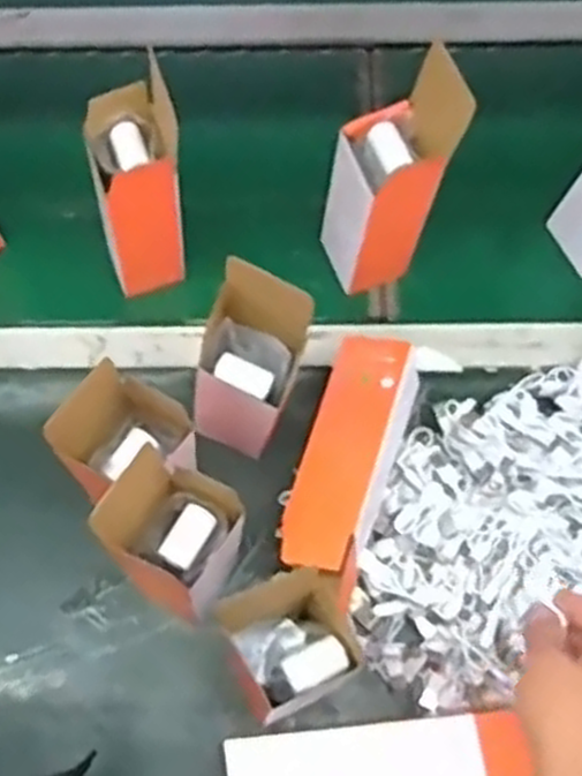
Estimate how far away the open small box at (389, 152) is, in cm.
71.6
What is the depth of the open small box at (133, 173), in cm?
74.5
